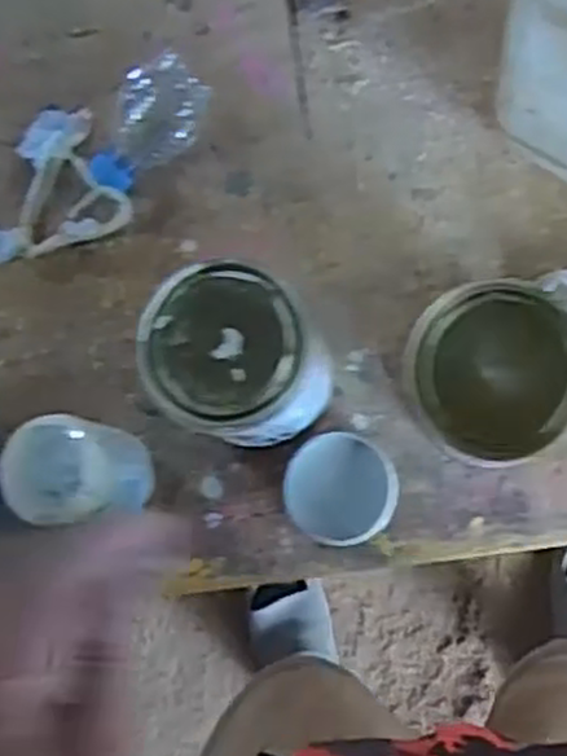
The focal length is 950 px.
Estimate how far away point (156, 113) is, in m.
0.692
